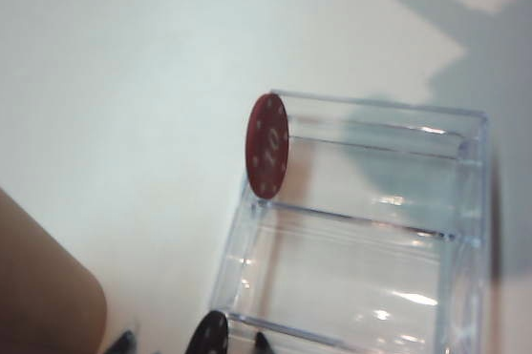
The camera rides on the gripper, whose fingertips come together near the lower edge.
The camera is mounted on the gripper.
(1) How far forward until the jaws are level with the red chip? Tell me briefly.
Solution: 2.9 inches in the pointing direction.
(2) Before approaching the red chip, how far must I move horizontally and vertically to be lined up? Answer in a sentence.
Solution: 0.8 inches to the right and 0.7 inches up should do it.
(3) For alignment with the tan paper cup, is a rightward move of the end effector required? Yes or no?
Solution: No.
